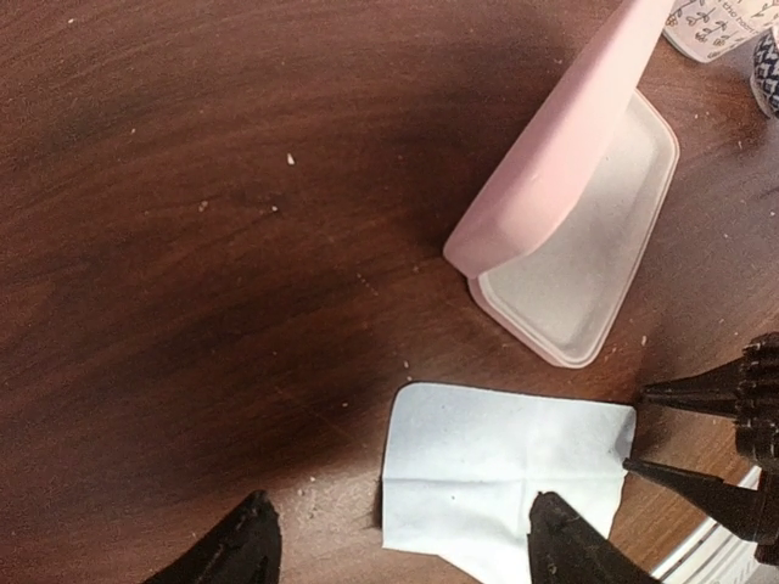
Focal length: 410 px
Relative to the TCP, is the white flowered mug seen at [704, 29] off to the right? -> yep
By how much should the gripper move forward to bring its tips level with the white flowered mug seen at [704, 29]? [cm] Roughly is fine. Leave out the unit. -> 20
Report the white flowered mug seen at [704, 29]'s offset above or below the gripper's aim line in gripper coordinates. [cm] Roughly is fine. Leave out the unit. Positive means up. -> 19
